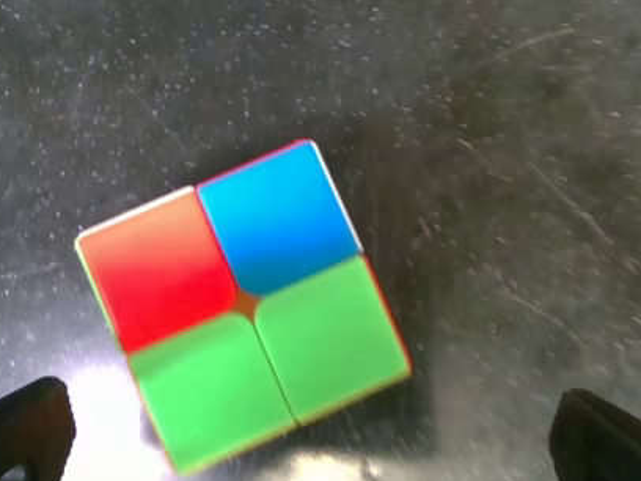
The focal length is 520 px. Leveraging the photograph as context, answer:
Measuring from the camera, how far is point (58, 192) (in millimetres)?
144

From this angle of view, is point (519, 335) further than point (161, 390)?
Yes

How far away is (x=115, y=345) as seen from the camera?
0.467 feet

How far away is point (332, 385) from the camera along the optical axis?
0.325ft

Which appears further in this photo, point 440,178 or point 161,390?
point 440,178

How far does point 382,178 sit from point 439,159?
0.02m

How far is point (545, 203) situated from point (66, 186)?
0.458ft

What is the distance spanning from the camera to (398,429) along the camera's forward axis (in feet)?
0.48

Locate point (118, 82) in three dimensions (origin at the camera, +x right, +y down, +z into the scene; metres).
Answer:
(-0.058, -0.046, 0.147)

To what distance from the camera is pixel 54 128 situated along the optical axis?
14.5 centimetres

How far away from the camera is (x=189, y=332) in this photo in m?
0.10

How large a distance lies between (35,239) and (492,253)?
0.13 meters

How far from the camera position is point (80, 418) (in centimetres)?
14.1

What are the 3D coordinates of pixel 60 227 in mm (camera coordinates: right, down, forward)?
(-73, -4, 143)

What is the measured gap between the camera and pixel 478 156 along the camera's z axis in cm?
15.3

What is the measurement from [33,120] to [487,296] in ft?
0.46

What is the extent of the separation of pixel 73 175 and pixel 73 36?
0.132ft

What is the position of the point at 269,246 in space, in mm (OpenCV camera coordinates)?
(-10, 1, 98)

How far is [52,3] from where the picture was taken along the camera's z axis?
0.480ft

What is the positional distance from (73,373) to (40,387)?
2.36 inches
